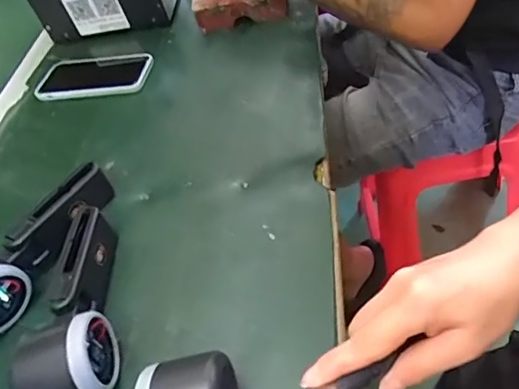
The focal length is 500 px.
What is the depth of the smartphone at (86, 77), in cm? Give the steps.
Edges: (38, 84), (149, 74)
True size parallel to the image plane ~ 14.8 cm
Apparent size = sqrt((149 - 38)**2 + (84 - 74)**2) = 111 px
Distance = focal length * true size / apparent size = 500 * 14.8 / 111 = 66.7 cm
